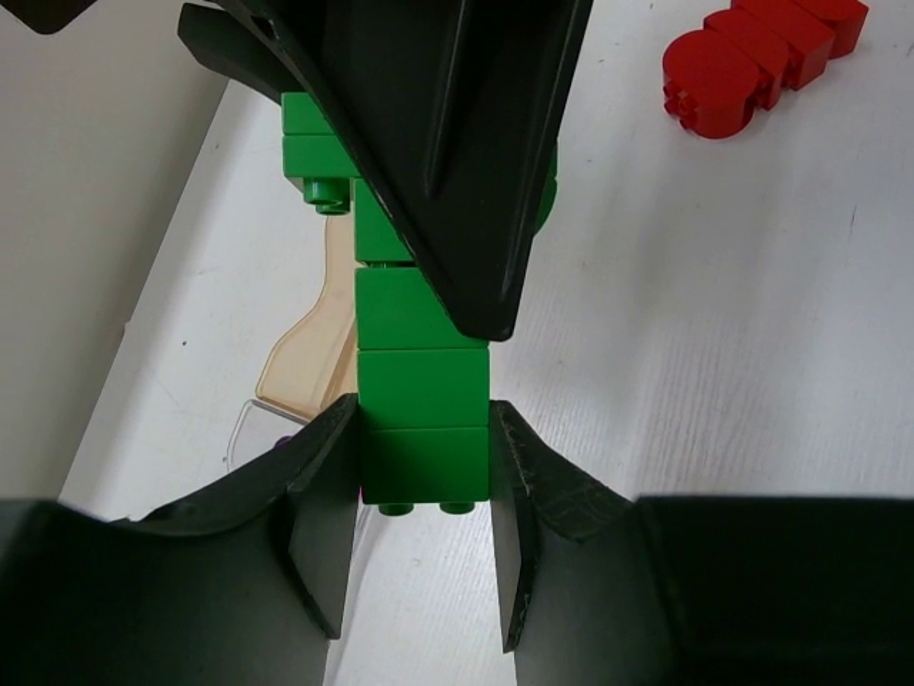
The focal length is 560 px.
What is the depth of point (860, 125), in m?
0.323
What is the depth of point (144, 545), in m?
0.044
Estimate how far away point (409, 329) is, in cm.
13.2
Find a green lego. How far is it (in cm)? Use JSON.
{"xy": [410, 389], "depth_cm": 13.4}
